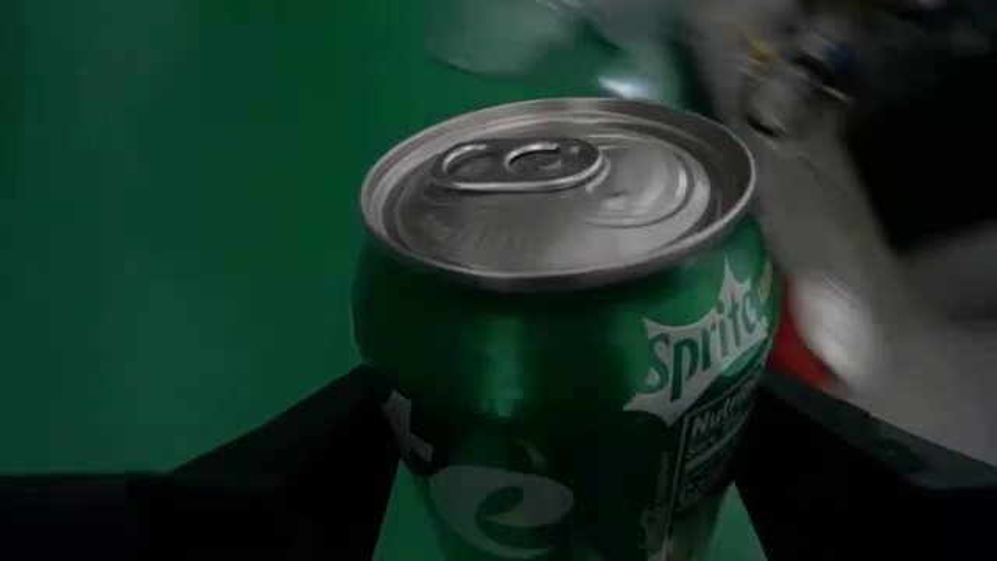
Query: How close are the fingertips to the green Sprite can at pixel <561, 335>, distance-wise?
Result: It's 4.2 cm.
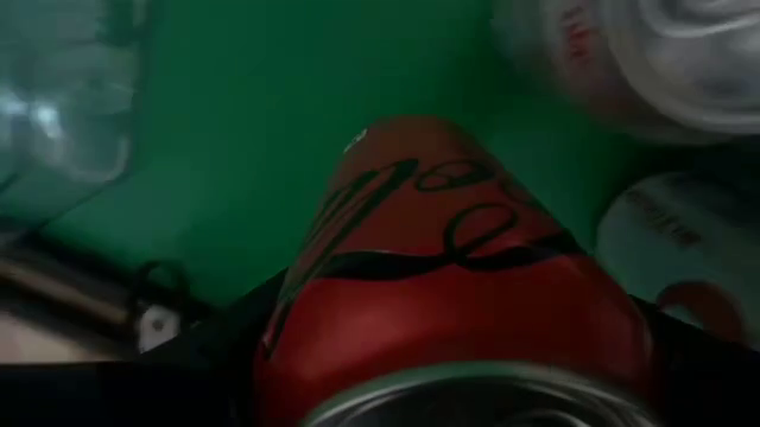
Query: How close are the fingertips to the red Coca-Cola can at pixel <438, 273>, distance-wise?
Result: It's 5.2 cm.
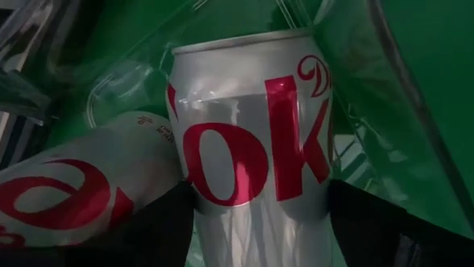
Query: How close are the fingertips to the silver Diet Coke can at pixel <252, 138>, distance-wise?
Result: It's 3.6 cm.
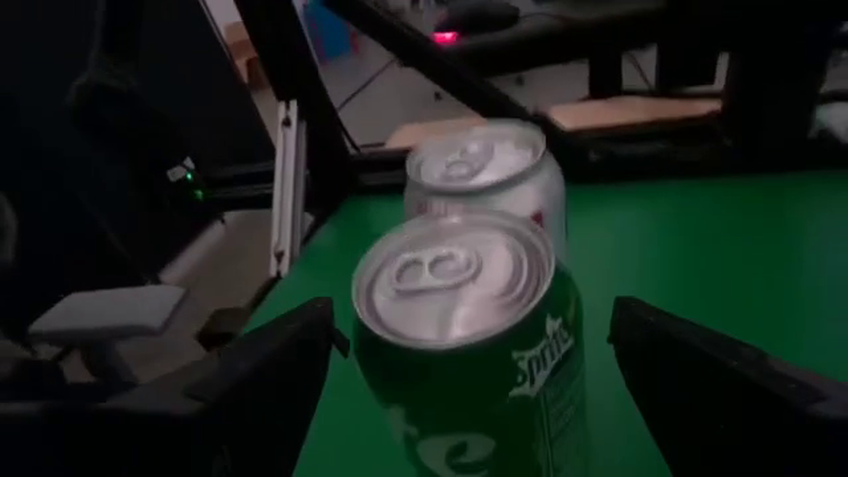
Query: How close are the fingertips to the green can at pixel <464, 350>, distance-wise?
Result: It's 1.8 cm.
